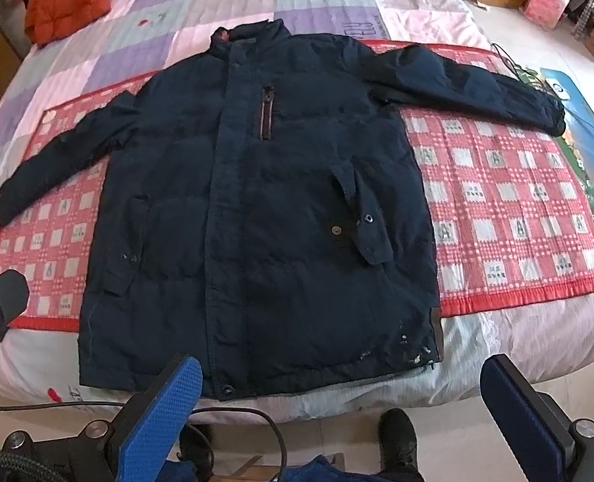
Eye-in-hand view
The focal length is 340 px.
Work out which of the blue board at pixel [591, 145] and the spot at [396, 202] is closer to the camera. spot at [396, 202]
Can you estimate how far the spot at [529, 339] is from the blue board at pixel [591, 145]? Measure in cm. 78.2
How far is the spot at [208, 184] away from the spot at [157, 351]? Measure in cm. 30.4
Along the viewing direction, how far away is the spot at [141, 7]? Measure in cm. 105.4
camera to the spot at [529, 339] distance pls
Measure in cm. 45.8
Which has the larger distance to the camera, the spot at [157, 351] or the spot at [208, 184]? spot at [208, 184]
Along the viewing direction, how far away is the spot at [86, 370]? Measure in cm. 47.0
Let me know the depth of the spot at [186, 328]. Measure in cm. 50.8
